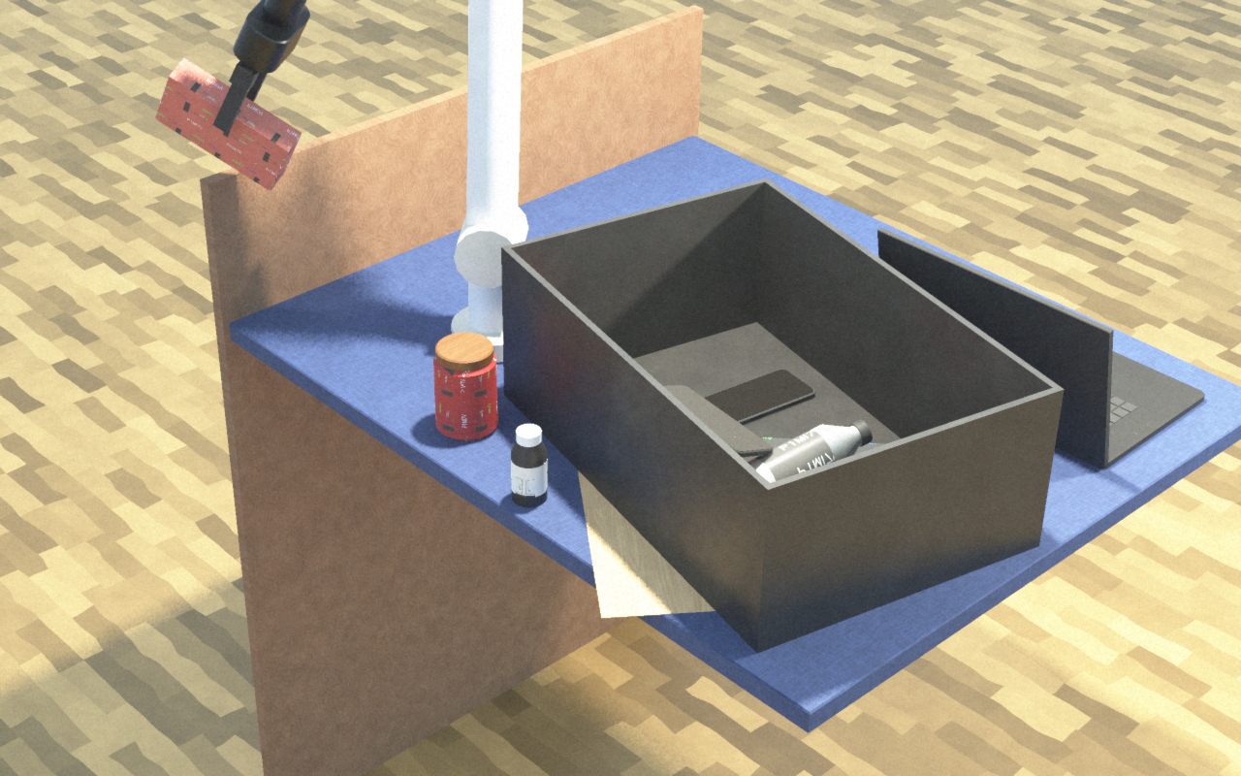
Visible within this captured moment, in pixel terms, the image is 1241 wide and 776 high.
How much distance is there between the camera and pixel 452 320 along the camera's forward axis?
2.756 metres

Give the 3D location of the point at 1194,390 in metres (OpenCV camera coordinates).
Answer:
(0.756, 0.003, 2.671)

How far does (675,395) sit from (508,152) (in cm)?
40.3

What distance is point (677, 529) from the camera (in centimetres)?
231.7

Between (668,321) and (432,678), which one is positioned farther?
(432,678)

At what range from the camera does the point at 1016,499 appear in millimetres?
2332

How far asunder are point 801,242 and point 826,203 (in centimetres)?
48.5

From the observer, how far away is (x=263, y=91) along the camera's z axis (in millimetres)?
5724

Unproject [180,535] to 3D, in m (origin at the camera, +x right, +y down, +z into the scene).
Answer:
(-0.860, 0.289, 3.965)

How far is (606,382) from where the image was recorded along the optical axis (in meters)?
2.378

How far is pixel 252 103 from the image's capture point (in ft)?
8.532

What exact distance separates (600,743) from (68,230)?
2.261 metres

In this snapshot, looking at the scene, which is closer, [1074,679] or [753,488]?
[753,488]

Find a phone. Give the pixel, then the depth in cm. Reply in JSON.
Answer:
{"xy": [721, 423], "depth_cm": 240.2}

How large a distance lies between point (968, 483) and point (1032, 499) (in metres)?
0.116

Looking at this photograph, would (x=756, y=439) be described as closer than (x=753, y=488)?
No

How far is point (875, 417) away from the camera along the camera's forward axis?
2.618 metres

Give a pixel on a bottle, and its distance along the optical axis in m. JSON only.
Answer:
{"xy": [528, 468], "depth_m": 2.417}

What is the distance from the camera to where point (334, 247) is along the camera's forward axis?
9.453 feet
